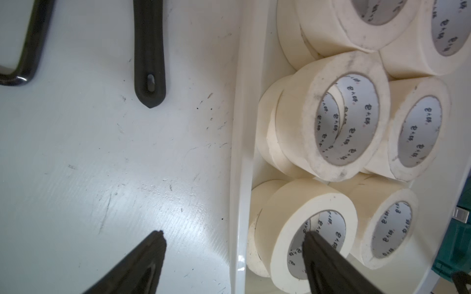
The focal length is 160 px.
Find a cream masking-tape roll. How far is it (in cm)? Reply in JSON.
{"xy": [306, 206], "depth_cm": 15.8}
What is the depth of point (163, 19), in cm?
15.2
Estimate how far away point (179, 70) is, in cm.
16.5
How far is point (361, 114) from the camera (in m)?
0.17
